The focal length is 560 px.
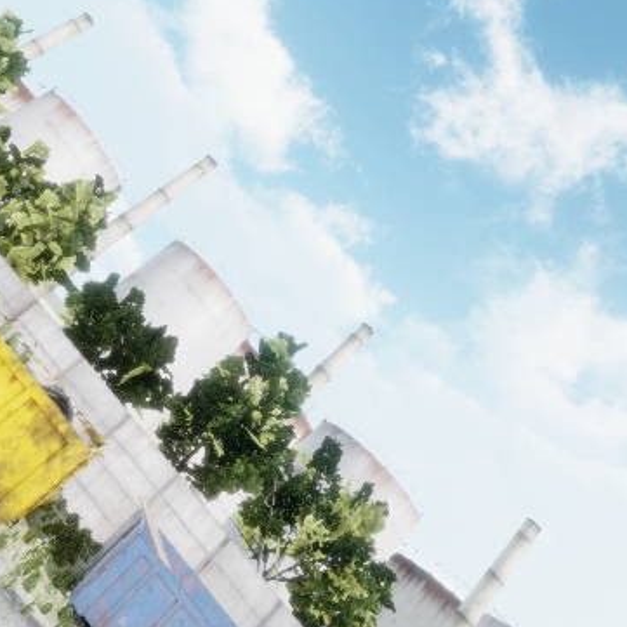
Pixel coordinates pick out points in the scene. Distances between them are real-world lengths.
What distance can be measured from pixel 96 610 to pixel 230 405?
1064 cm

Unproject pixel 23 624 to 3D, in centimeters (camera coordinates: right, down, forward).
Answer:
(-579, 602, 1143)

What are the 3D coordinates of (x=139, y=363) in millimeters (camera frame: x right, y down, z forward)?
(-8457, 2239, 26540)

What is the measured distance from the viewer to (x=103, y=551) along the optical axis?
56.2 feet

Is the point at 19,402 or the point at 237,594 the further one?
the point at 237,594

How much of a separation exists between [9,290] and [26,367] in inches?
299

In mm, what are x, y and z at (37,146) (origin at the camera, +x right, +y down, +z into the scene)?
(-14230, -8597, 26492)

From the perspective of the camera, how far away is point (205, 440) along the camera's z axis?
23.8 m

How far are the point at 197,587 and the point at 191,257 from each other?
1534 inches

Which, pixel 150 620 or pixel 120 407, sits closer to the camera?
pixel 150 620

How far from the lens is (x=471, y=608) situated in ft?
184

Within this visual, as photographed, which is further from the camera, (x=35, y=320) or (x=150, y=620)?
(x=35, y=320)

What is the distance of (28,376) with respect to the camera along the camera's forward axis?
14.1 meters

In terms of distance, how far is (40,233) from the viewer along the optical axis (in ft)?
80.0

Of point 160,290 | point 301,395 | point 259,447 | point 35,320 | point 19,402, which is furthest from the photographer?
point 160,290

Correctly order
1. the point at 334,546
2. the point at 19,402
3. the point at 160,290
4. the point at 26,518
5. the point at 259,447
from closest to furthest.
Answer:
the point at 19,402, the point at 26,518, the point at 334,546, the point at 259,447, the point at 160,290

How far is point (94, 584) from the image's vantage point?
14.1 m

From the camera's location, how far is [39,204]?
75.9ft

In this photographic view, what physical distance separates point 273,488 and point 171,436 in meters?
6.48

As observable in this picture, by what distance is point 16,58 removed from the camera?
2542cm

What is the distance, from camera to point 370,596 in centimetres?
2584

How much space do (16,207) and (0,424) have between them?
15.6 metres

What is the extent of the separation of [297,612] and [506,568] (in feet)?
116
